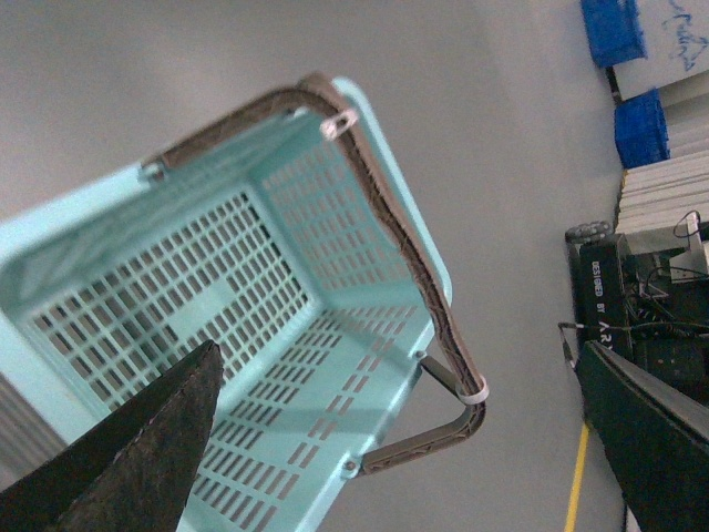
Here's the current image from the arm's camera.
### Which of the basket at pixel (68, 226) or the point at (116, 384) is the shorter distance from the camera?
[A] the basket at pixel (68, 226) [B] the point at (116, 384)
A

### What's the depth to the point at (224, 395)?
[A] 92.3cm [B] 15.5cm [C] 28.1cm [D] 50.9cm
D

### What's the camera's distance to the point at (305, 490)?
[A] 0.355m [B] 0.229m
A

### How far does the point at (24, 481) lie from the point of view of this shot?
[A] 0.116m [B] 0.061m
B

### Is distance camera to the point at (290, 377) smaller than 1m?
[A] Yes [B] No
A

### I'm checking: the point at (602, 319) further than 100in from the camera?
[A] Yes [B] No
B

